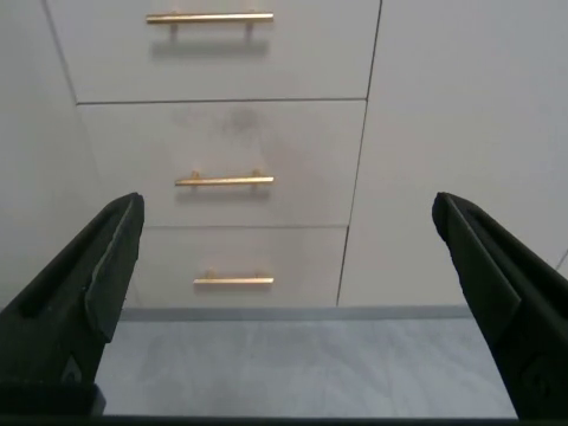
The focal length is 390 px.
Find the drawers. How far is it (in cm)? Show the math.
Location: (223, 154)
Endpoints: (98, 168), (356, 164)
Size in pixels = sqrt((356 - 98)**2 + (168 - 164)**2) = 258 px
Actual size ~ 41.2 cm
Distance = focal length * actual size / size in pixels = 390 * 41.2 / 258 = 62.3 cm
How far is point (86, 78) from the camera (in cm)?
52.6
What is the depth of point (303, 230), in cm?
70.3
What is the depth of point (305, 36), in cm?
49.5
